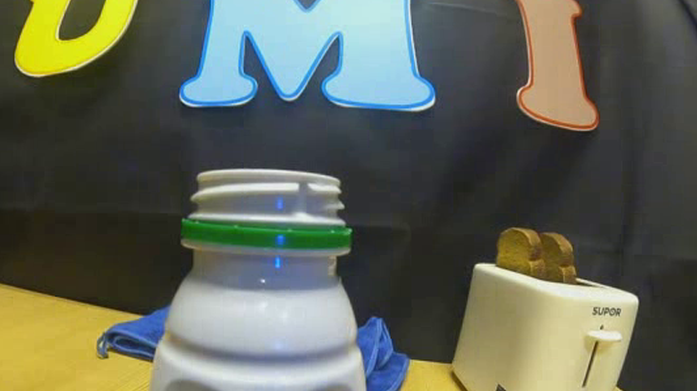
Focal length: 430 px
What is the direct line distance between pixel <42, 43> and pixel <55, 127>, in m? 0.205
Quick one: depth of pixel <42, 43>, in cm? 56.2
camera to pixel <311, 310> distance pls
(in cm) 8.1
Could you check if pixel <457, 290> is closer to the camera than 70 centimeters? yes
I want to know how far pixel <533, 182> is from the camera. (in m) 0.544
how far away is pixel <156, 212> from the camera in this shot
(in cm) 54.2
